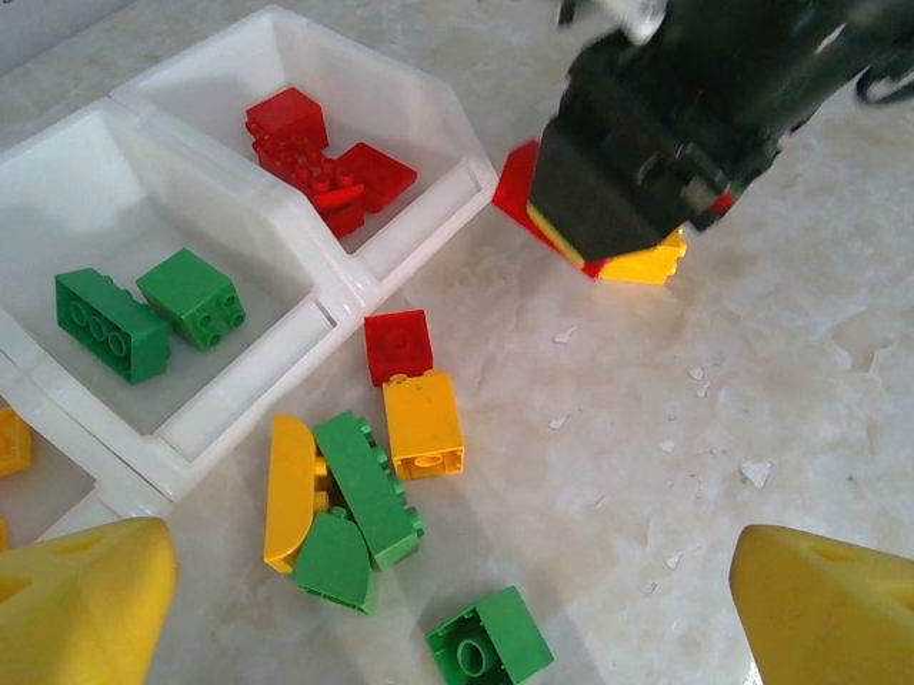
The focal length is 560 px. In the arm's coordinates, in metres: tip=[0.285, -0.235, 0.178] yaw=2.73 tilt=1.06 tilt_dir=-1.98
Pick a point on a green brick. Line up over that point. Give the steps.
Green brick: pixel (489, 658)
Going straight down, the gripper lands at: (447, 653)
Error right in the picture ≈ 0.016 m
Error up in the picture ≈ -0.003 m
Picture right, in the arm's axes = (cos(yaw), sin(yaw)) = (cos(2.73), sin(2.73)) = (-0.916, 0.400)
Picture up, in the arm's axes = (-sin(yaw), cos(yaw)) = (-0.400, -0.916)
Move = error right × picture right + error up × picture up = 0.016 × (-0.916, 0.400) + (-0.003) × (-0.400, -0.916) = (-0.013, 0.009) m
Goal = tip + move = (0.285, -0.235) + (-0.013, 0.009) = (0.272, -0.226) m
Length of the move = √((-0.013)² + 0.009²) = 0.016 m
Already lined up (within 0.02 m)? 0.016 < 0.02, so yes
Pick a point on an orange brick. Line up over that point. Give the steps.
Orange brick: pixel (424, 423)
Going straight down, the gripper lands at: (447, 653)
Error right in the picture ≈ -0.011 m
Error up in the picture ≈ 0.089 m
Picture right, in the arm's axes = (cos(yaw), sin(yaw)) = (cos(2.73), sin(2.73)) = (-0.916, 0.400)
Picture up, in the arm's axes = (-sin(yaw), cos(yaw)) = (-0.400, -0.916)
Move = error right × picture right + error up × picture up = -0.011 × (-0.916, 0.400) + 0.089 × (-0.400, -0.916) = (-0.026, -0.086) m
Goal = tip + move = (0.285, -0.235) + (-0.026, -0.086) = (0.259, -0.321) m
Length of the move = √((-0.026)² + (-0.086)²) = 0.090 m
Already lined up (within 0.02 m)? 0.090 ≥ 0.02, so no
